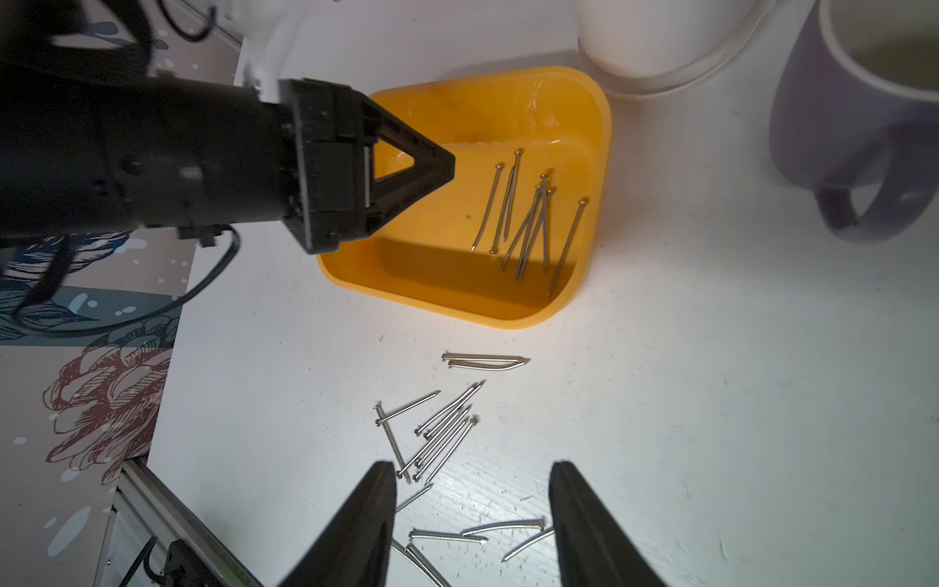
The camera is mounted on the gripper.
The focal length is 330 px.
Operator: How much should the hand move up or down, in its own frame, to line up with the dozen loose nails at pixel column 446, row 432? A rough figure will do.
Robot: Down 14 centimetres
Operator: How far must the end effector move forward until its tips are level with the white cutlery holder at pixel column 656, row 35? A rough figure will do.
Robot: Approximately 18 centimetres
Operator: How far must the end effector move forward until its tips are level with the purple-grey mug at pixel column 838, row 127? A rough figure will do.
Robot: Approximately 9 centimetres
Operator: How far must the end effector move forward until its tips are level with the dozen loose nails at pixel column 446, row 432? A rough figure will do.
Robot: Approximately 14 centimetres
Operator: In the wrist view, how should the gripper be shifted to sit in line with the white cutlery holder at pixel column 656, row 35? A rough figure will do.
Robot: Right 11 centimetres, then up 13 centimetres
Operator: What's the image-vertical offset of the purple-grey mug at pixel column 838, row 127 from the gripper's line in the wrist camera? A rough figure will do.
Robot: Up 8 centimetres
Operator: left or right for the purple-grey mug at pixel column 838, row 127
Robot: Right
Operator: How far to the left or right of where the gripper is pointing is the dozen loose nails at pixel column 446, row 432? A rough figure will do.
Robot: Left 2 centimetres
